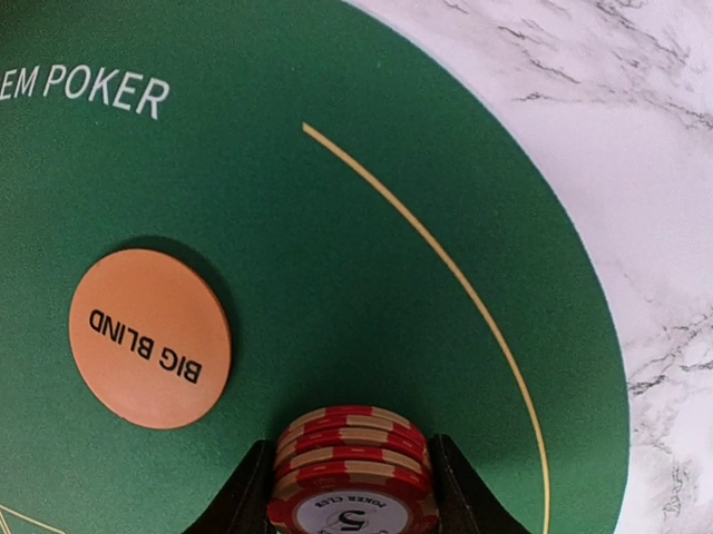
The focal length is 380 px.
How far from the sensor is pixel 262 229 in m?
0.091

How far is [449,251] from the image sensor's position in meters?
0.093

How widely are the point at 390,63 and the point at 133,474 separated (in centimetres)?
14.0

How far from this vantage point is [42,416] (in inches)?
3.60

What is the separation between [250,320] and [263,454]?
0.109 feet

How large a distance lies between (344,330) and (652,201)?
0.108m

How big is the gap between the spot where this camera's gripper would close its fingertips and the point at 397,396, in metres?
0.021

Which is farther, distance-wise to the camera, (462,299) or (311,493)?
(462,299)

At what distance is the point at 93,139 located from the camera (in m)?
0.086

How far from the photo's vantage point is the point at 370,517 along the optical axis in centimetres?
7.5

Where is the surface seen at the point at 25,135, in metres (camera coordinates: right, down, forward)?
(-0.100, -0.040, 0.085)

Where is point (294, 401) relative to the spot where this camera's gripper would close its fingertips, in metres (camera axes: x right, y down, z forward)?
(-0.015, -0.017, 0.000)

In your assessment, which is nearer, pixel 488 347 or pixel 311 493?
pixel 311 493

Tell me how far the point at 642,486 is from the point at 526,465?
0.237 feet

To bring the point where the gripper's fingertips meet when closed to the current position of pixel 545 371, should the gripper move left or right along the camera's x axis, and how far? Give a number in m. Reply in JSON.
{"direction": "right", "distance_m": 0.055}

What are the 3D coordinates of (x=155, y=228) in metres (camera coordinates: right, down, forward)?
(-0.049, -0.009, 0.089)

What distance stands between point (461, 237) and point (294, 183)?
4.3cm

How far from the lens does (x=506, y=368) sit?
3.79 inches

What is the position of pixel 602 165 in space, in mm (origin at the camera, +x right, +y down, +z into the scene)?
(77, -30, 96)

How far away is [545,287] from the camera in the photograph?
95 mm

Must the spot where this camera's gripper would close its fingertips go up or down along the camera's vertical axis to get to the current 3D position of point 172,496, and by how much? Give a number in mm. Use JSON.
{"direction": "down", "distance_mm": 20}

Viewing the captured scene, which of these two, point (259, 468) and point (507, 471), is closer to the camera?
point (259, 468)

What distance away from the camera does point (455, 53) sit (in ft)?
0.300

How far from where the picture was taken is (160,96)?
87mm

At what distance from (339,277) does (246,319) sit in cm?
2.5
